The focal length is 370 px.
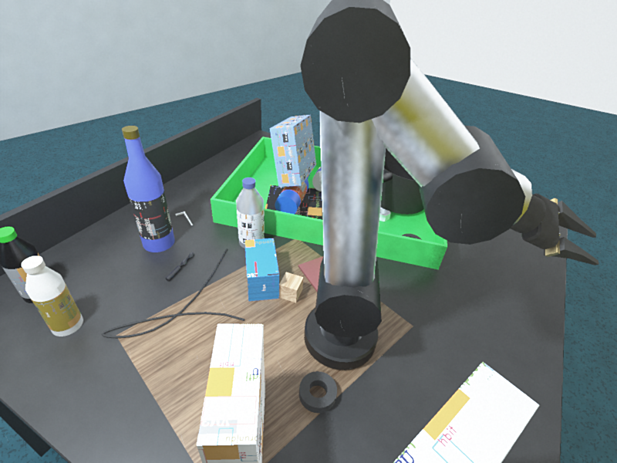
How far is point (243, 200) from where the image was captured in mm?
851

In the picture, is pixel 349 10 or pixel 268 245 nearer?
pixel 349 10

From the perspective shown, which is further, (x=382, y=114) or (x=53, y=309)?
(x=53, y=309)

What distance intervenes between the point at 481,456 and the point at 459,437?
21 millimetres

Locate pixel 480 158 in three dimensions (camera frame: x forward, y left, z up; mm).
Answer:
(423, -197, 83)

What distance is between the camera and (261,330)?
51.8 cm

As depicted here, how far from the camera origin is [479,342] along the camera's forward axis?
0.757 m

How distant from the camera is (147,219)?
2.759ft

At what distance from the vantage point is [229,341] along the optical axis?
0.502 metres

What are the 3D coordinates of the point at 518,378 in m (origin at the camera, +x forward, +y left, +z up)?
(0.698, -0.397, -0.277)

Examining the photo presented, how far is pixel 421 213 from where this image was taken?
1.095 meters

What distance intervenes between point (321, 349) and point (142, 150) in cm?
54.4

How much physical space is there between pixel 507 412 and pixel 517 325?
0.529m

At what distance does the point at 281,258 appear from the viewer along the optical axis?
3.000 ft

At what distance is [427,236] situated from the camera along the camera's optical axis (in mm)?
1011

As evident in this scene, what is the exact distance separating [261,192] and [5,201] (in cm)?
179.2

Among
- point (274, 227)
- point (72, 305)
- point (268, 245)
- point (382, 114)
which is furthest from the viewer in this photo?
point (274, 227)

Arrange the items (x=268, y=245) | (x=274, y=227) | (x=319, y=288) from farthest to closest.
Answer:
(x=274, y=227)
(x=268, y=245)
(x=319, y=288)

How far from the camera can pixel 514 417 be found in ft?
1.107

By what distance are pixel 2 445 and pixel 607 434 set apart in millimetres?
1948

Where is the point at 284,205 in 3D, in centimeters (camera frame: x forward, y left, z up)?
(97.2, 6.4, 6.8)

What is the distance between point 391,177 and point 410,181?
0.171 feet
